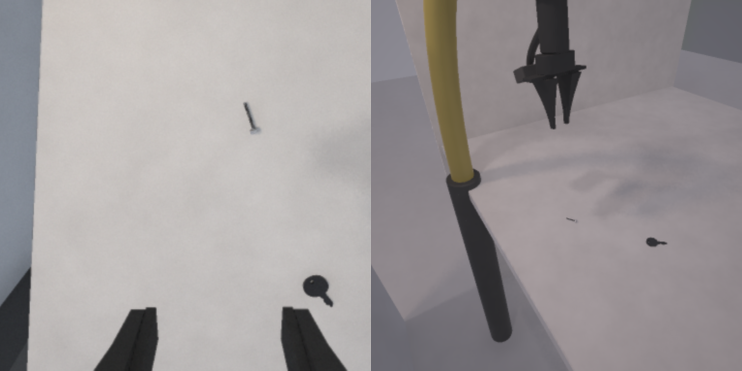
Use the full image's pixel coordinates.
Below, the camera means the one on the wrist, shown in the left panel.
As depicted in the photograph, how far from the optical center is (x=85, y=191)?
0.347m

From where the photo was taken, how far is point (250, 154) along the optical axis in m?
0.315

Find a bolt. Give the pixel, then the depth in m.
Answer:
(253, 129), 0.301 m

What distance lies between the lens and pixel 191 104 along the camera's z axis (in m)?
0.304

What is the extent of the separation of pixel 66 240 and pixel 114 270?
53mm

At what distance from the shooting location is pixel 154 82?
0.983 ft

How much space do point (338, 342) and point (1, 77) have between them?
886 millimetres

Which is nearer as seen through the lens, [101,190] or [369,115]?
[369,115]

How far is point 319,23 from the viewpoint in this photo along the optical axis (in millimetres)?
268

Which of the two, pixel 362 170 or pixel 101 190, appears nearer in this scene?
pixel 362 170

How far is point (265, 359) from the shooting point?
41.2cm

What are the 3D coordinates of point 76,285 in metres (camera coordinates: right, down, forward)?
(-0.108, 0.099, 0.394)

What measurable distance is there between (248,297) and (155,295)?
9.3 centimetres

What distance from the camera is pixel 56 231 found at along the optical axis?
36.9 cm

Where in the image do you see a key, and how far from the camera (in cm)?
(317, 288), 36.1 cm

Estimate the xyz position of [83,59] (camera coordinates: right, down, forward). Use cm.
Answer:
(-7.6, -9.5, 29.8)

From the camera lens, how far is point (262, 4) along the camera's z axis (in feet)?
0.878

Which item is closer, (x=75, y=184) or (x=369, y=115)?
(x=369, y=115)

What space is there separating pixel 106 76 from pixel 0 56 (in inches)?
28.38
